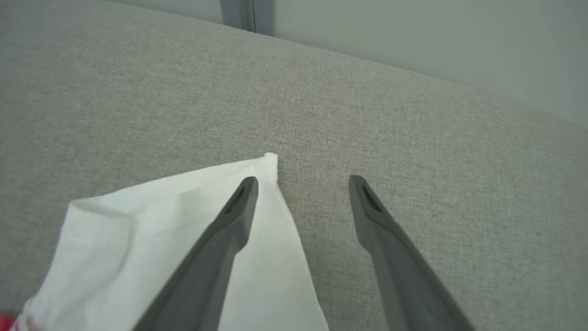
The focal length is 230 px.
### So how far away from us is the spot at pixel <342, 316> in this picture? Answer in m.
0.126

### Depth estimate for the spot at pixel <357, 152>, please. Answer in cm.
16.2

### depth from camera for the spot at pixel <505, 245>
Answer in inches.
6.2

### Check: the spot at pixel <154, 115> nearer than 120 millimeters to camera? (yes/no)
No

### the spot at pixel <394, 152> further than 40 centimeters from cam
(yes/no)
No

